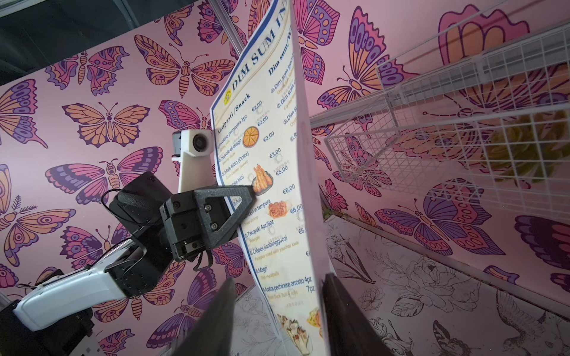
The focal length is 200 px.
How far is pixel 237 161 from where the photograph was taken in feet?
0.728

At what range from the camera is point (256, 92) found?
0.197 metres

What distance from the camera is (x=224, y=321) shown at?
0.077 m

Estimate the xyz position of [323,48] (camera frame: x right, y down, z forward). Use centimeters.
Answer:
(10.0, -27.2, 46.5)

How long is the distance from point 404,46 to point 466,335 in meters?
0.481

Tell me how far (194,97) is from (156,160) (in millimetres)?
253

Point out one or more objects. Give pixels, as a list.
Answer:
- white wire-mesh rack (447, 129)

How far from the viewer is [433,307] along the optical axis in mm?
415

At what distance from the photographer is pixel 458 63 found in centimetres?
24.9

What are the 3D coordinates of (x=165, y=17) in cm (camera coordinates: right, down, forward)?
(-39.5, -50.6, 68.9)

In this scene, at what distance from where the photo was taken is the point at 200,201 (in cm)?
22.7

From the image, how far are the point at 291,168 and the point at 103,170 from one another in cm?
76.5

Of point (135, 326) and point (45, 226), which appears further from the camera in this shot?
point (135, 326)

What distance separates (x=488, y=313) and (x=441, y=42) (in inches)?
17.48

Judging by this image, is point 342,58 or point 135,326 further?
point 135,326

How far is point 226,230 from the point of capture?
0.702 feet

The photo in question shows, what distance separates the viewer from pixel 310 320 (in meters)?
0.166

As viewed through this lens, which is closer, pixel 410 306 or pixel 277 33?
pixel 277 33
